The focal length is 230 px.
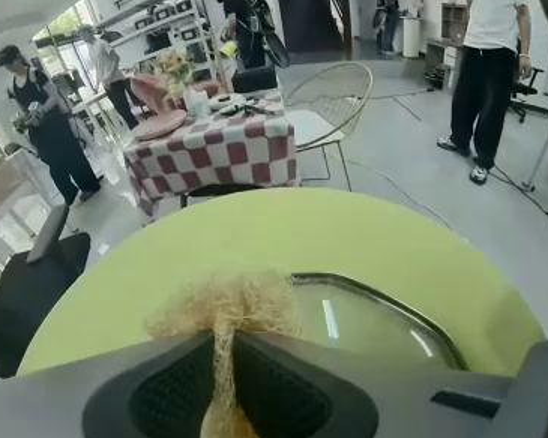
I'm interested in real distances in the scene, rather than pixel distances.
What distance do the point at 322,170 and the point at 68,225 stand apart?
2073 mm

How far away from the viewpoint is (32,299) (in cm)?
47.0

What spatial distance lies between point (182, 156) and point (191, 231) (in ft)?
1.813

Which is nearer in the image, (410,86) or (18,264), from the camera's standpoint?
(18,264)

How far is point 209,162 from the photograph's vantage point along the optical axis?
76.8 cm

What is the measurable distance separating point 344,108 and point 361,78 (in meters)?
1.453

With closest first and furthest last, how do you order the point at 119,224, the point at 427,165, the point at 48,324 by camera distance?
1. the point at 48,324
2. the point at 119,224
3. the point at 427,165

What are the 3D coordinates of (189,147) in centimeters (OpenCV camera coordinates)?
(-28.1, -24.9, 72.3)

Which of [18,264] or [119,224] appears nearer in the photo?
[18,264]

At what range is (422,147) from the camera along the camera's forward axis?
1.905 meters

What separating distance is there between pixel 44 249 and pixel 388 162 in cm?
210.2

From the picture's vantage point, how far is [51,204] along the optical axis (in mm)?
1183

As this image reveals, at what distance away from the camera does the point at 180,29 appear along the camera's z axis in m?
2.643

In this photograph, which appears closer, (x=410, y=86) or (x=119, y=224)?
(x=119, y=224)

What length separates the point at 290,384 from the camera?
69 mm

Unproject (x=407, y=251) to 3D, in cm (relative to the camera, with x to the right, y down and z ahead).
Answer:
(15.3, 3.6, 25.1)

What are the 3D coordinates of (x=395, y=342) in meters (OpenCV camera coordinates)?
(0.111, 0.107, 0.183)

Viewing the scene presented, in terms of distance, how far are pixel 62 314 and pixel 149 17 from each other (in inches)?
165.25

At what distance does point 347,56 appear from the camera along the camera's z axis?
414.0cm

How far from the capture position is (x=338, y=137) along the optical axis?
39.05 inches

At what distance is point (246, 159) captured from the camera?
765 mm

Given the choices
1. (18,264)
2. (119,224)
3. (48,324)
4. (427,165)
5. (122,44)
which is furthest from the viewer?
(122,44)

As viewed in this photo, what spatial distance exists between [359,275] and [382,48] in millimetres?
5621
